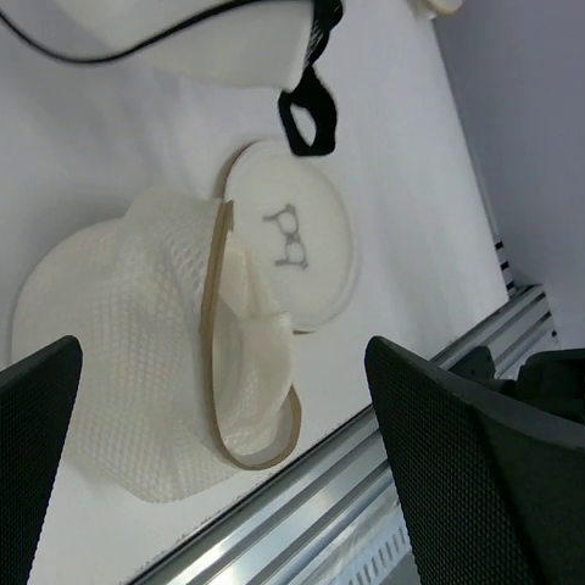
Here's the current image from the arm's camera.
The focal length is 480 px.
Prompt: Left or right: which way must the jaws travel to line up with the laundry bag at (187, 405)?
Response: Left, judging by the image.

